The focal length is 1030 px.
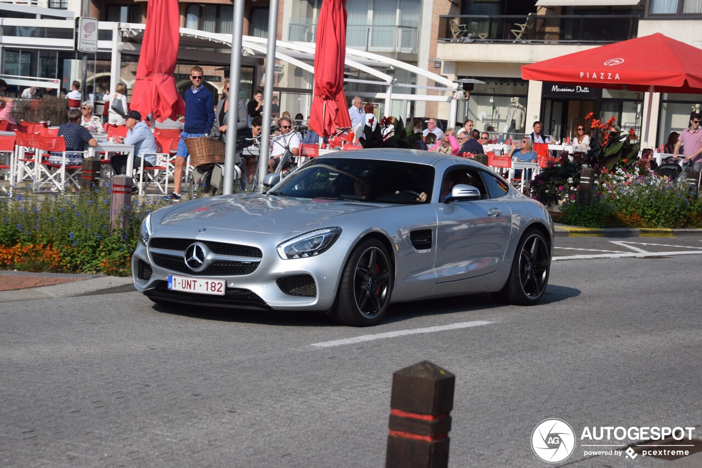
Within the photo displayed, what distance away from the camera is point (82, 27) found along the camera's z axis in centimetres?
2105

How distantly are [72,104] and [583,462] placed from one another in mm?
22631

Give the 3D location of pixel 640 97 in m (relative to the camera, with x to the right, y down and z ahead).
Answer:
(11.82, -5.56, 41.94)

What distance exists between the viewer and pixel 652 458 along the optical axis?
5.35 metres

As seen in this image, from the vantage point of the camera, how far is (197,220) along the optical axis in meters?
8.12

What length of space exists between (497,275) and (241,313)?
254 centimetres

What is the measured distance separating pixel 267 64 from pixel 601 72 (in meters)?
9.23

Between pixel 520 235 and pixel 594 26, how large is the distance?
3504 centimetres

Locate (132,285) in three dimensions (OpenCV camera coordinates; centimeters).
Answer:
(-206, 49, 966)

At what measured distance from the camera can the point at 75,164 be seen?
55.2 feet

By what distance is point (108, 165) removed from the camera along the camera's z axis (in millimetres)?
18078

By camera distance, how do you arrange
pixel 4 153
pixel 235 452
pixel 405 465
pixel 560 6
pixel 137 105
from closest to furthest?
pixel 405 465 → pixel 235 452 → pixel 137 105 → pixel 4 153 → pixel 560 6

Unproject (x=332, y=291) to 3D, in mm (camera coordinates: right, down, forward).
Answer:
(-140, 434, 7805)

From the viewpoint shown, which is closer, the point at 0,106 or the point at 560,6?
the point at 0,106

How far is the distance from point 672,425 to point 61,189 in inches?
468

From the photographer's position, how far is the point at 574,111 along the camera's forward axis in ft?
145

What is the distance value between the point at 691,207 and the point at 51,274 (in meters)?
14.5

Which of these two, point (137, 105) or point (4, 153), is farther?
point (4, 153)

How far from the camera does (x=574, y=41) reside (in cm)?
4281

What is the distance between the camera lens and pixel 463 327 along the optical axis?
28.2 ft

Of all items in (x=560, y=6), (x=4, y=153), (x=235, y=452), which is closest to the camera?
(x=235, y=452)

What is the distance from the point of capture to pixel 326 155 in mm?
9641
